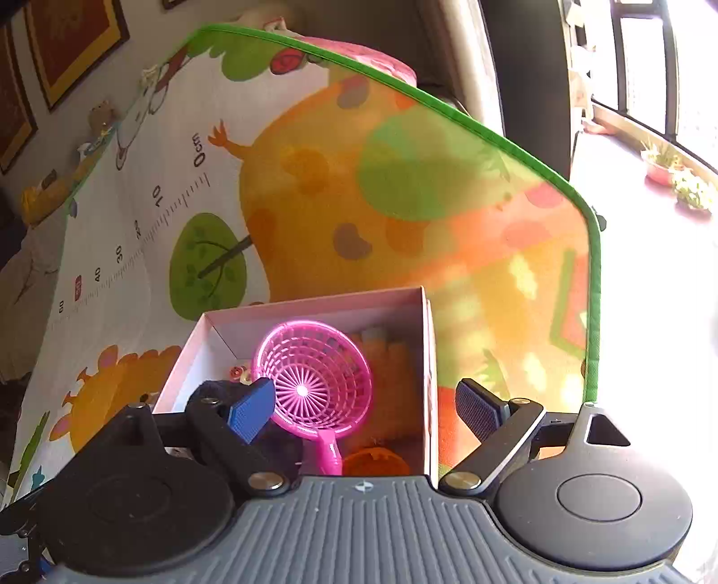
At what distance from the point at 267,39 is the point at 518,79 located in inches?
25.17

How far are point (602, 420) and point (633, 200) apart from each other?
1.913 m

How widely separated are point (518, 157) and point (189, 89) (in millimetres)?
422

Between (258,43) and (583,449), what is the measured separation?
0.466 meters

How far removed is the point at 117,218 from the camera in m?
0.491

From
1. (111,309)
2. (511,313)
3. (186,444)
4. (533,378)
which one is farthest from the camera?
(111,309)

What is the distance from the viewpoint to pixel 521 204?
0.860 ft

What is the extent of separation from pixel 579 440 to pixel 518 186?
25.4 cm

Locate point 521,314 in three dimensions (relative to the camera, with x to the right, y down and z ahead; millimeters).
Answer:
(129, 9, 252)

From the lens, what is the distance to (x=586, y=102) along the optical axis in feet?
2.834

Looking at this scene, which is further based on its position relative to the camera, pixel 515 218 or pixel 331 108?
pixel 331 108

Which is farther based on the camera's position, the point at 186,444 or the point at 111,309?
the point at 111,309

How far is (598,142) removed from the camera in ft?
6.124

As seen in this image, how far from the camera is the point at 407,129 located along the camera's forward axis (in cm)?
28.1

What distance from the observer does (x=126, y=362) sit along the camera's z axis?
1.197 ft

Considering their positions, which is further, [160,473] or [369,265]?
[369,265]

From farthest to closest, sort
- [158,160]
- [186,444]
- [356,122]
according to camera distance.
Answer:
[158,160], [356,122], [186,444]

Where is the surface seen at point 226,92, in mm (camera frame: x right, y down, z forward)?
(-167, -255, 323)

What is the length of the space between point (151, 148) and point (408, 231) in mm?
409

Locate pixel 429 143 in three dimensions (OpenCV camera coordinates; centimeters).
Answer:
(6.1, -14.7, 27.9)

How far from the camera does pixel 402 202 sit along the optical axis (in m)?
0.294

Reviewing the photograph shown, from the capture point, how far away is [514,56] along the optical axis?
58.4 cm

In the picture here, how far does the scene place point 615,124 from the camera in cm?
192.9
